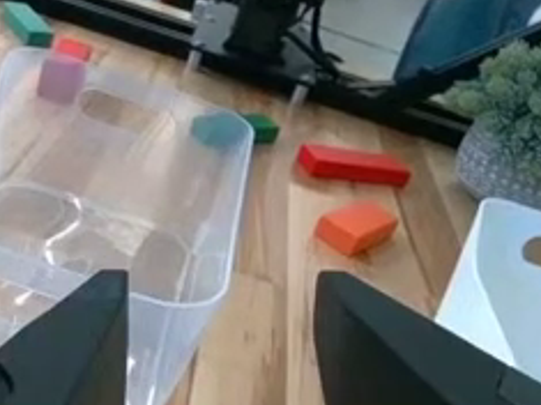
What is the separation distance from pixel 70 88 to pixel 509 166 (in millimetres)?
370

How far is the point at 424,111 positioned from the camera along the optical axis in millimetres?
770

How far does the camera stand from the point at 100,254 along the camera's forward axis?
0.40m

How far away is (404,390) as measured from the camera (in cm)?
8.1

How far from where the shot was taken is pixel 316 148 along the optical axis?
23.59 inches

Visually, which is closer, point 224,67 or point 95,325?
point 95,325

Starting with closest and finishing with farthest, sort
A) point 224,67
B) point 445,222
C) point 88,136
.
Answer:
1. point 88,136
2. point 445,222
3. point 224,67

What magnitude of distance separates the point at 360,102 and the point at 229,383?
0.46 m

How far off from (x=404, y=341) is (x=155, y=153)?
352mm

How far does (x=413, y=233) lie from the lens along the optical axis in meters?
0.56

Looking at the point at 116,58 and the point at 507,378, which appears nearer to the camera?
the point at 507,378

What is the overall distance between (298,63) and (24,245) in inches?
16.97

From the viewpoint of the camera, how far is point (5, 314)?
0.810ft

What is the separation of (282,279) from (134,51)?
351mm

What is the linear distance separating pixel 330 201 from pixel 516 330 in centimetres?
16.1

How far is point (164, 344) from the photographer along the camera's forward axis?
24.6 centimetres

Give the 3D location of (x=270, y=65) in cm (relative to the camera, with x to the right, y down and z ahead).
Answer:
(-0.3, -13.4, 72.9)

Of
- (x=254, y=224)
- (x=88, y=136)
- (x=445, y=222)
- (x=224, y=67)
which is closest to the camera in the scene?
(x=88, y=136)

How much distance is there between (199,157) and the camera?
1.393 ft

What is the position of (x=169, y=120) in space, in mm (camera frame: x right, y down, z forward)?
(-58, -46, 413)

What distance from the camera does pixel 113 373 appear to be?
87 millimetres

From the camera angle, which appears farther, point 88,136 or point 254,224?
point 254,224

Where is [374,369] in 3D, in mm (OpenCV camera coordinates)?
(11, 19, 88)
